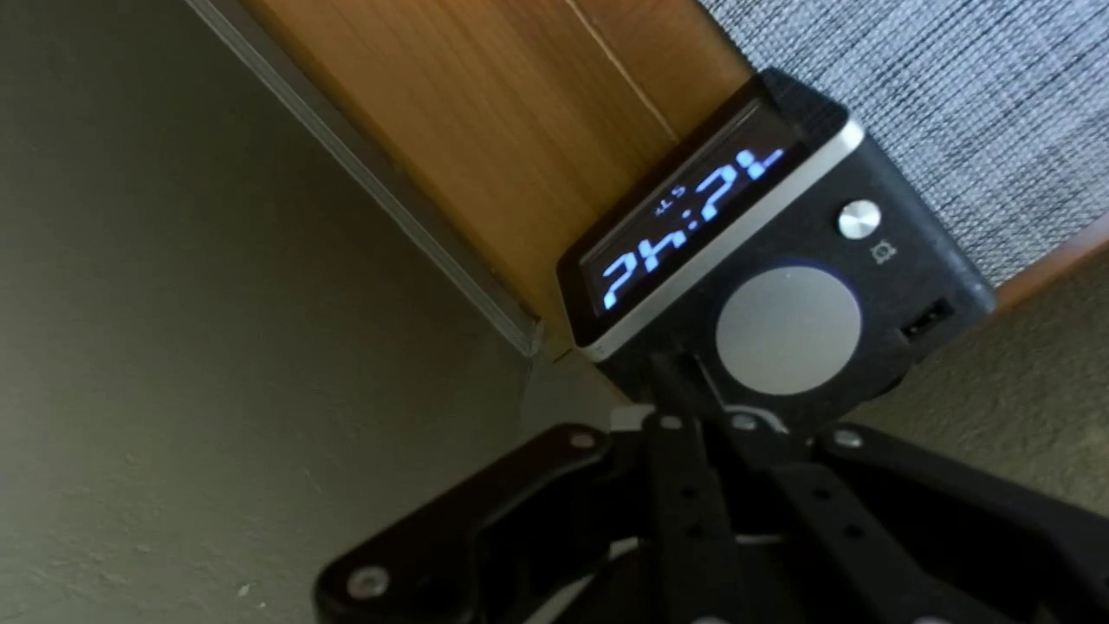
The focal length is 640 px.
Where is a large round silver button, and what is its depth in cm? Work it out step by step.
Pixel: (788, 329)
Endpoints: (718, 353), (858, 307)
Size in pixels = √((858 − 718)² + (353 − 307)²) = 147 px
Actual size ≈ 3.9 cm
Distance from the camera = focal length × actual size ÷ size in pixels = 640 × 3.9 ÷ 147 = 17.0 cm
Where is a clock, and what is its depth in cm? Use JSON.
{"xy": [771, 238], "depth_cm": 17.0}
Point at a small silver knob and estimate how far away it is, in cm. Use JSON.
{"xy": [860, 219], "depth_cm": 16.6}
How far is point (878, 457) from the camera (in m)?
0.113
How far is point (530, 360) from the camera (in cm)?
85.9
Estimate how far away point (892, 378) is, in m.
0.184
